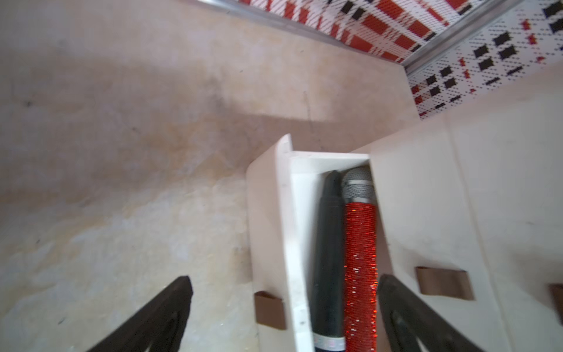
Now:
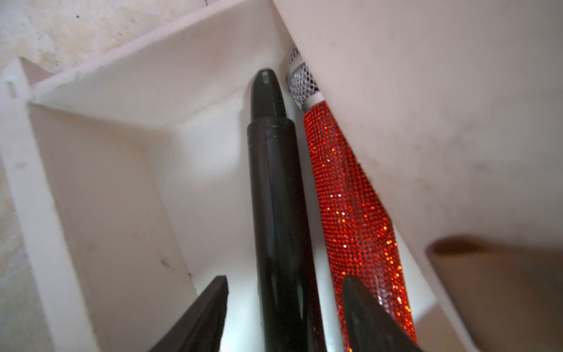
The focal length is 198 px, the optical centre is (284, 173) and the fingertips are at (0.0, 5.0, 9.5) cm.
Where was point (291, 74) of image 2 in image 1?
[352, 183]
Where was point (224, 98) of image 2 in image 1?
[311, 172]
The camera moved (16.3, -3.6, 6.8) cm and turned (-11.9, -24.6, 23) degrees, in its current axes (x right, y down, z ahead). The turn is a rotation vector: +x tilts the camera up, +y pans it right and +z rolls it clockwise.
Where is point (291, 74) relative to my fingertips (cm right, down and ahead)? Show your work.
Match in image 1: (352, 183)
Lens distortion: small
Without the rotation = (352, 183) rotated by (11.9, 24.6, -23) degrees = (462, 81)
Shift in x = 462 - 291 = 171 px
Pixels from centre = 462 - 284 = 178 px
Depth = (focal length * move right - pixels from centre * move ahead) / shift = (198 * 16.3 - 178 * 6.8) / 171 = (3227.4 - 1210.4) / 171 = 2017 / 171 = 11.8 cm
Right of the camera ≈ 0.4 cm
Down from the camera ≈ -5.6 cm
Offset = (right, down, depth) - fingertips = (0.4, -5.6, 11.8) - (0.0, 5.0, 9.5) = (0.4, -10.6, 2.3) cm
Would closing now pinch that exact spot? no
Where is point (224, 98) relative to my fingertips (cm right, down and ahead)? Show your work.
Match in image 1: (311, 172)
Lens distortion: small
Without the rotation = (311, 172) rotated by (11.9, 24.6, -23) degrees = (397, 95)
Shift in x = 397 - 224 = 173 px
Pixels from centre = 397 - 284 = 113 px
Depth = (focal length * move right - pixels from centre * move ahead) / shift = (198 * 16.3 - 113 * 6.8) / 173 = (3227.4 - 768.4) / 173 = 2459 / 173 = 14.2 cm
Right of the camera ≈ -4.3 cm
Down from the camera ≈ -5.1 cm
Offset = (right, down, depth) - fingertips = (-4.3, -5.1, 14.2) - (0.0, 5.0, 9.5) = (-4.3, -10.1, 4.7) cm
Would closing now pinch that exact spot? no
